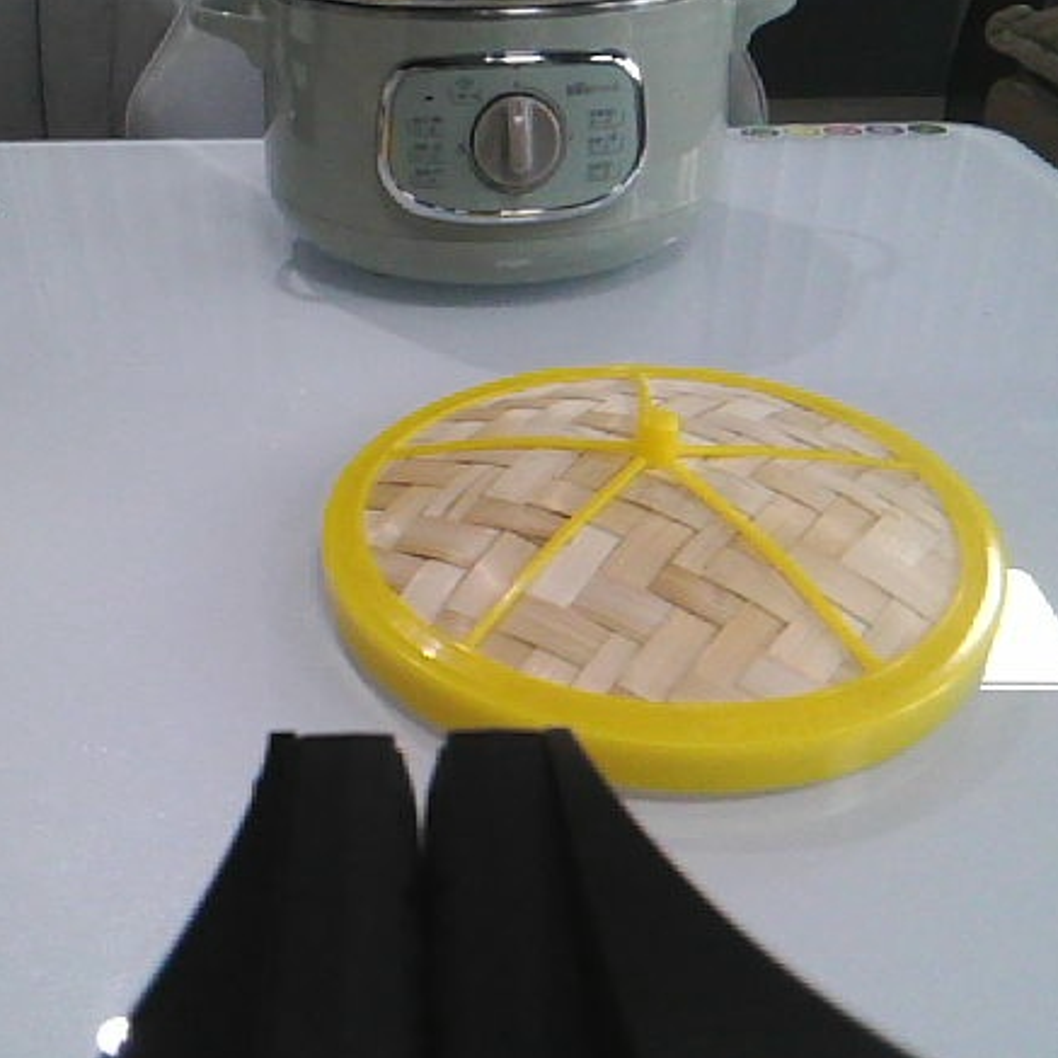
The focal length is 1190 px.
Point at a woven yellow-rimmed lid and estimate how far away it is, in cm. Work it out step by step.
Location: (715, 575)
Endpoints: (325, 551), (999, 605)
Size in pixels = √((999 - 325)² + (605 - 551)²) = 676 px
Actual size ≈ 20.4 cm
Distance from the camera = focal length × actual size / size in pixels = 1190 × 20.4 / 676 = 35.9 cm
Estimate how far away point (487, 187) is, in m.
0.540
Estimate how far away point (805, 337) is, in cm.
55.5
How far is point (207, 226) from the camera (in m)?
0.699
